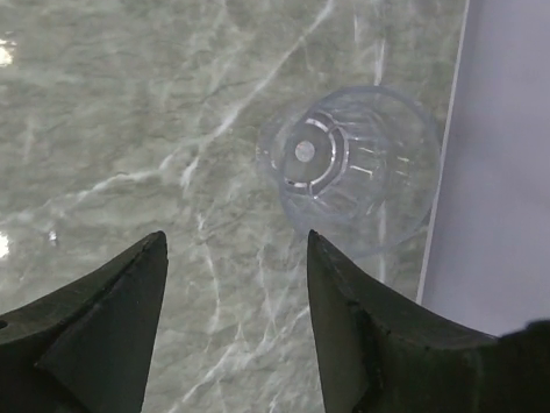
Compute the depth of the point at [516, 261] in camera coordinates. 30.3 cm or so.
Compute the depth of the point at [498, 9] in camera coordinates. 31.6 cm or so.
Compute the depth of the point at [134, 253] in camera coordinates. 12.0 cm or so.
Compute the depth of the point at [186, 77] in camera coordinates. 27.2 cm or so.
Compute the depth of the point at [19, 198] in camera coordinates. 26.2 cm or so.
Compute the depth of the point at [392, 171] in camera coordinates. 32.6 cm or so.
